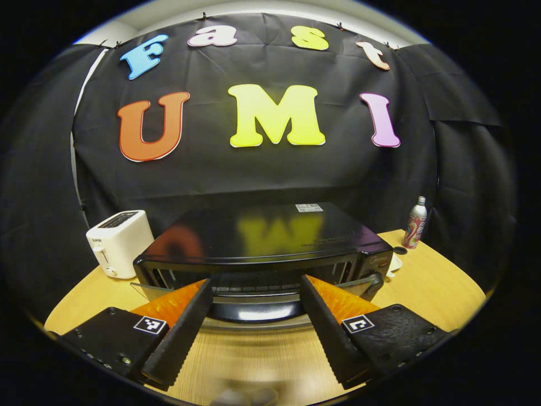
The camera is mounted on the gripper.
(1) Range to the oven at pixel (265, 248) (millimetres)? Reply in plain English.
Solution: It's roughly 186 millimetres from the lens.
(2) What is the true 3D distance from the point at (172, 253) to the point at (176, 124) (millimetres)? Reply in plain English.
Solution: About 516 millimetres, straight-line.
(3) From the oven at pixel (265, 248), how far is the point at (120, 260) (millimetres)? Reply in plain English.
Solution: That's roughly 364 millimetres.
(4) Report the depth value at the point at (357, 153). Give it in millimetres. Reply in plain English.
Solution: The point at (357, 153) sits about 597 millimetres away.
(5) Who is nearer to the camera, the point at (381, 109) or the point at (176, 124)? Reply in plain English.
Solution: Closer: the point at (176, 124)
(6) Give me the depth of the point at (197, 119). Give it in millimetres. Reply in plain English.
Solution: Around 494 millimetres.
(7) What distance separates the point at (181, 144) from the camera (millimetres)? Reply in plain English.
Solution: Looks like 503 millimetres.
